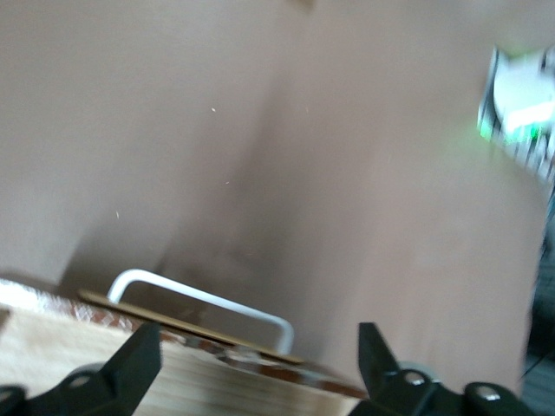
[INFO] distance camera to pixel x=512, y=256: 70cm
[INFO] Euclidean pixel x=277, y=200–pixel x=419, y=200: 28cm
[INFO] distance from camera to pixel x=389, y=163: 59cm
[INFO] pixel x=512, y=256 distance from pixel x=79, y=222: 79cm
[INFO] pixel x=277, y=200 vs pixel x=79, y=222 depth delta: 10cm
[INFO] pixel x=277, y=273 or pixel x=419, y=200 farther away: pixel x=419, y=200
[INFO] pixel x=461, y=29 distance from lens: 69cm
